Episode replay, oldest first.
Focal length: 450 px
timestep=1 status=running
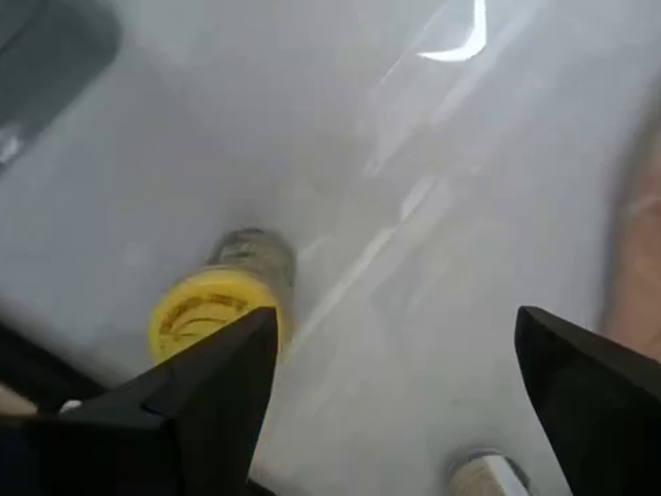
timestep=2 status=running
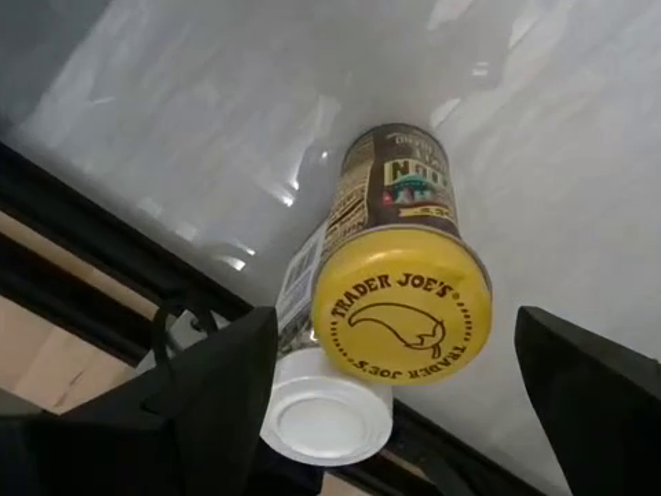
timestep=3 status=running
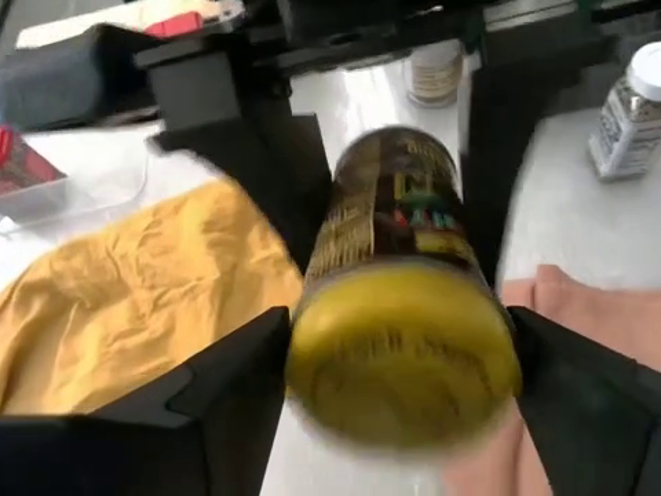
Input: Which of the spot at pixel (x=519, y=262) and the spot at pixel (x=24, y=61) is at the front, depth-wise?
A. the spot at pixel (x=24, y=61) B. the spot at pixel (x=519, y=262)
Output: A. the spot at pixel (x=24, y=61)
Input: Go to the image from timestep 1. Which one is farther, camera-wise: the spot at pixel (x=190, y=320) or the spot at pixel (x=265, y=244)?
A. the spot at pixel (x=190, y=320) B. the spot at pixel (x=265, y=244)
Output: B. the spot at pixel (x=265, y=244)
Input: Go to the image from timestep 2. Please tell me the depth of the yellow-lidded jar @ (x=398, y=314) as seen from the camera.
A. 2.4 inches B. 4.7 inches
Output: B. 4.7 inches
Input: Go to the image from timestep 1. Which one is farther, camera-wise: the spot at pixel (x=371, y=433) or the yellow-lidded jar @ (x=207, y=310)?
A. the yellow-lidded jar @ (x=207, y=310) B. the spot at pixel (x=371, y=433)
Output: B. the spot at pixel (x=371, y=433)
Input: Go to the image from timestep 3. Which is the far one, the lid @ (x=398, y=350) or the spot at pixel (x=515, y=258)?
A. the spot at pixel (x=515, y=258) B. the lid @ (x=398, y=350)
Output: A. the spot at pixel (x=515, y=258)
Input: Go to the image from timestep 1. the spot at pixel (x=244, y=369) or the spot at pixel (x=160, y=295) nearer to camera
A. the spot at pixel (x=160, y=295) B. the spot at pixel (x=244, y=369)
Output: B. the spot at pixel (x=244, y=369)
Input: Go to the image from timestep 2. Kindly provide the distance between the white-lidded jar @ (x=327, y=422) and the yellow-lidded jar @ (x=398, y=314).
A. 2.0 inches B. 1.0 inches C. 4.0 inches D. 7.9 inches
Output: A. 2.0 inches
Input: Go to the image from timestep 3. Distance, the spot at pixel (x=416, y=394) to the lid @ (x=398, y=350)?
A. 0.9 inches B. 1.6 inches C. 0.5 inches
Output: C. 0.5 inches
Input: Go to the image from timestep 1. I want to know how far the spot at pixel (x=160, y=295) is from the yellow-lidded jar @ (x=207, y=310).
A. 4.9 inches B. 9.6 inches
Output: A. 4.9 inches
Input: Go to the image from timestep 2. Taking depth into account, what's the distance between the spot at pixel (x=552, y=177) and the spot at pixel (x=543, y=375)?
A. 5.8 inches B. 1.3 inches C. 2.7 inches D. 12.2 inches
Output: A. 5.8 inches
